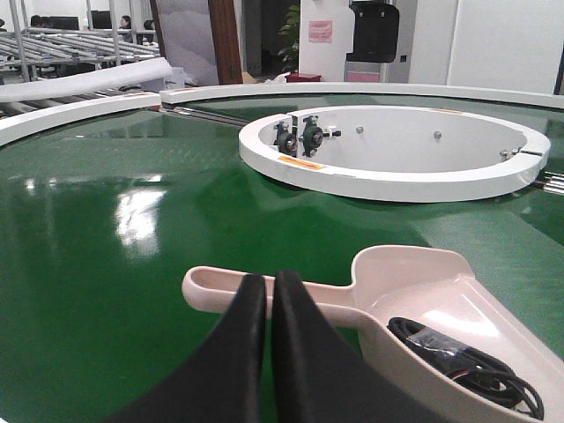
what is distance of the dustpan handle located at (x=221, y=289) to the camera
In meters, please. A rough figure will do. It's roughly 0.29 meters from the lens.
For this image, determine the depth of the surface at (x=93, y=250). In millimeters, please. The depth is 503 millimeters.
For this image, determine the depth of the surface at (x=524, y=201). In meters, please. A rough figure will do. 0.64 meters from the camera.
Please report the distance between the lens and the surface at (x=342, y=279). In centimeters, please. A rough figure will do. The surface at (x=342, y=279) sits about 45 centimeters away.
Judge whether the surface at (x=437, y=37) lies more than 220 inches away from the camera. no
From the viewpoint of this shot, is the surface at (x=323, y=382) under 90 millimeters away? yes
